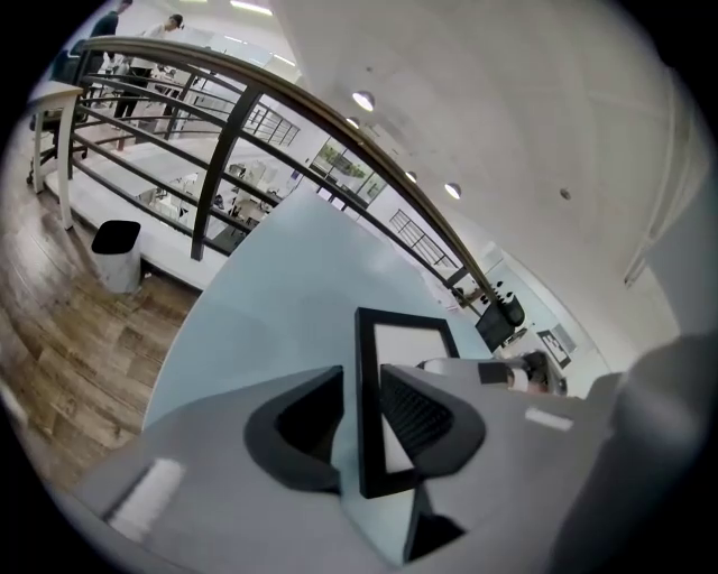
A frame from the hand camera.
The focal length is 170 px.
Along the viewing direction, how far away is the spot at pixel x=431, y=173? Reply in plain English. I'd estimate 5.11 meters.
is the spot at pixel x=500, y=216 more distant from the lens than the spot at pixel x=412, y=172
Answer yes or no. no
In terms of distance from the camera, does the spot at pixel x=247, y=312 exceed the spot at pixel x=333, y=169? Answer yes or no. no
Estimate the distance that separates the spot at pixel x=412, y=172 and the spot at pixel x=213, y=320. Reply in plain English. Best guess: 7.22 meters.
What depth would a depth sensor at the camera report for the spot at pixel x=250, y=212? Reply in plain English. It's about 4.61 meters away.
What is the distance between the camera and the spot at pixel x=213, y=320? Reply in plain English. Roughly 0.10 meters from the viewpoint.
